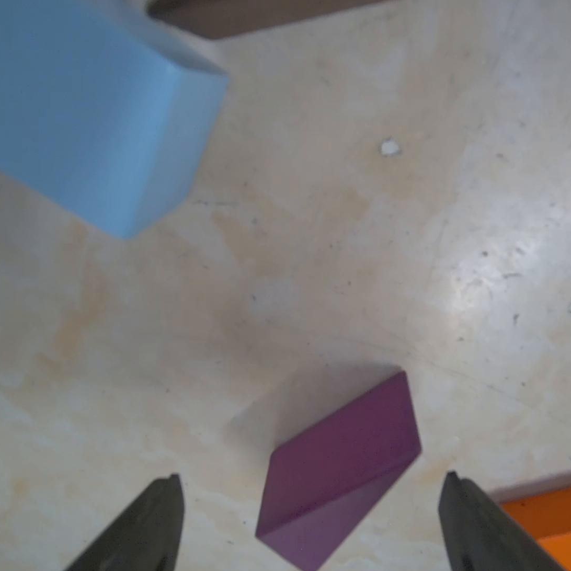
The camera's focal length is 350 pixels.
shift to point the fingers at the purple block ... Right: 9 millimeters, up: 1 millimeter.
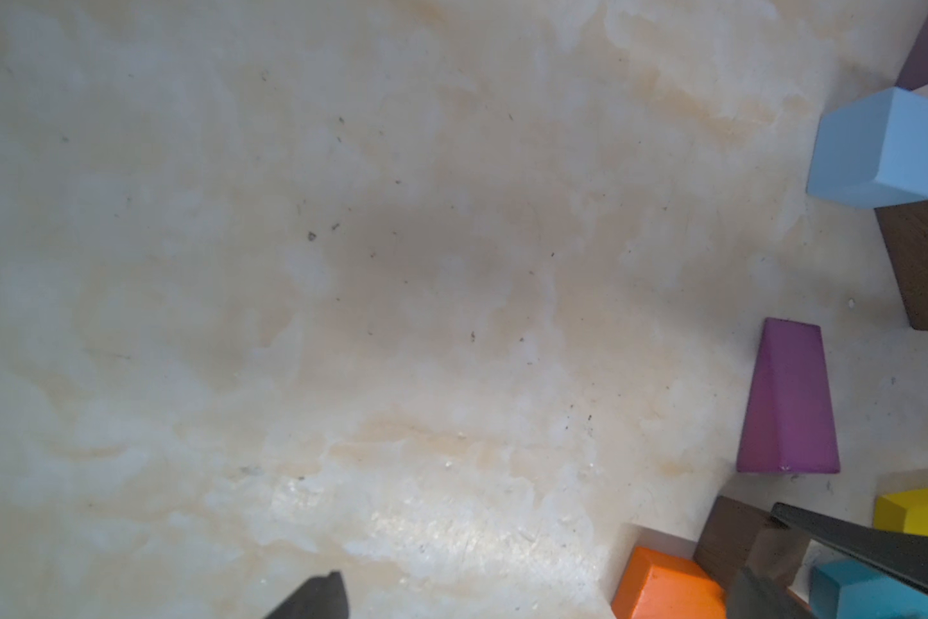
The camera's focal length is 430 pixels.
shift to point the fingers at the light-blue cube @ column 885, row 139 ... Right: 124 millimeters, up: 81 millimeters.
